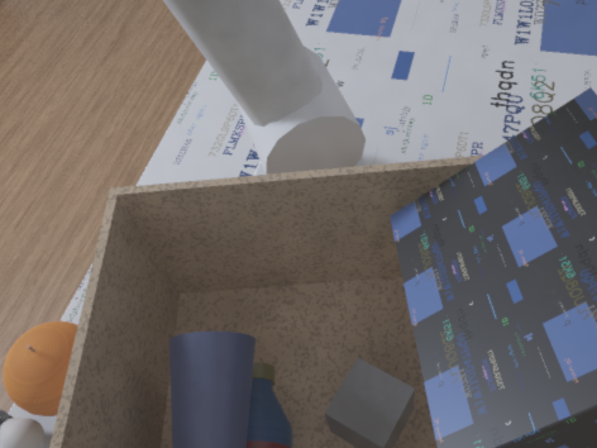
Is point [590, 404] less than 700 mm from the camera?
1) No
2) Yes
2)

What's the camera depth reading for the bulb at [17, 434]?
1) 1022 mm
2) 519 mm
3) 2014 mm
2)

In this photo, does the cup at [210, 411] lie less than 200 mm from the point the shot was taken from?
1) Yes
2) No
2)

is the camera less than 300 mm away from the cube at [371, 410]
1) No
2) Yes
1)

